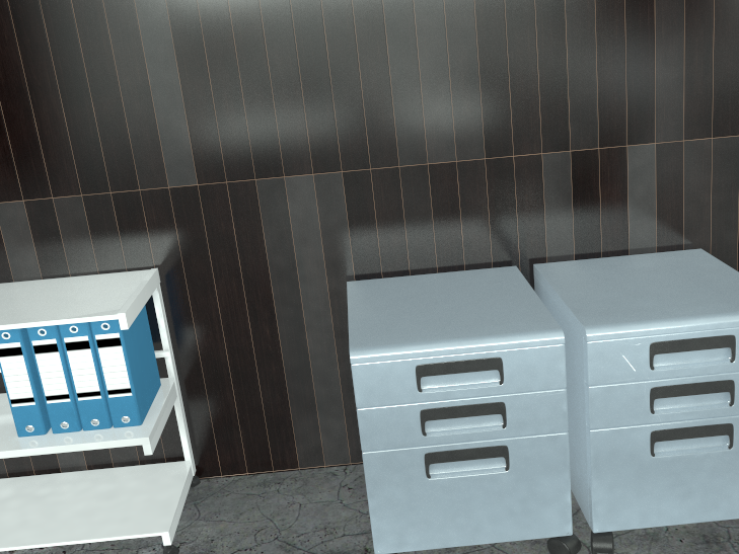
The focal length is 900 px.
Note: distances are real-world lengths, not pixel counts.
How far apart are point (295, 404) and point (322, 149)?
755 mm

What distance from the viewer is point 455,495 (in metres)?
2.08

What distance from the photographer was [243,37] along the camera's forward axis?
228 cm

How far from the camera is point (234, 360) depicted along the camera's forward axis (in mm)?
2561

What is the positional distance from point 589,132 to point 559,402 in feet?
2.58

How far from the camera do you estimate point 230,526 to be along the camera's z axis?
96.0 inches

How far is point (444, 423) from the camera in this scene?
80.0 inches

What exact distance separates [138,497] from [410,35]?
1431 mm

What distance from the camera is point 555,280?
2303 millimetres

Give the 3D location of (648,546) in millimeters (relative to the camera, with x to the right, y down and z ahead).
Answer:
(675, 652, 2175)

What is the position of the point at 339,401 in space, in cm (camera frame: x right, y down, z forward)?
(-9, 36, 262)

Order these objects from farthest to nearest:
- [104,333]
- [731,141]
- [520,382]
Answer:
[731,141] > [104,333] > [520,382]

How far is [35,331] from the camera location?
215cm

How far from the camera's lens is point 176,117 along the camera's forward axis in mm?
2334

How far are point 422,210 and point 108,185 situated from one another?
83 centimetres

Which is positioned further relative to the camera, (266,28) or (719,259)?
(719,259)

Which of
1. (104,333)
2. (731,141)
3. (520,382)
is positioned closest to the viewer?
(520,382)

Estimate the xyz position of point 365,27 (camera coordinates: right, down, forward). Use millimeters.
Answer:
(-10, -637, 2286)

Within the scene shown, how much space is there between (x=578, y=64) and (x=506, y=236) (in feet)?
1.62

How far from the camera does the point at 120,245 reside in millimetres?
2434

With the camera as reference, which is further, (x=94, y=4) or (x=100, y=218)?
(x=100, y=218)

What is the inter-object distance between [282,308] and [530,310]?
0.75m

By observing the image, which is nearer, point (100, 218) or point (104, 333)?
point (104, 333)
